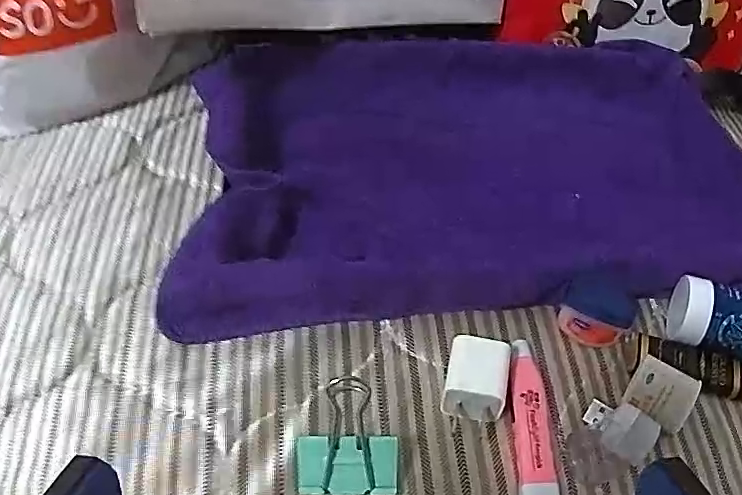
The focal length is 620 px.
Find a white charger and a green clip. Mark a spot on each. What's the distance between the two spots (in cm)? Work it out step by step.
White charger: at (481, 361), depth: about 26.2 cm
Green clip: at (342, 465), depth: about 24.4 cm
Difference across the image: about 7.2 cm
Depth difference = 26.2 - 24.4 = 1.8 cm
Total distance = sqrt(difference across the image^2 + depth difference^2) = sqrt(7.2^2 + 1.8^2) = 7.4 cm
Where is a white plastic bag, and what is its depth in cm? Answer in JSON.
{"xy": [20, 36], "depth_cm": 31.7}
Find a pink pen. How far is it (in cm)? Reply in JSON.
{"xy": [531, 420], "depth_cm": 25.9}
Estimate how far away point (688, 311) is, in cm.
27.6
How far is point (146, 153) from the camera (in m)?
0.384
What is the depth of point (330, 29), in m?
0.411
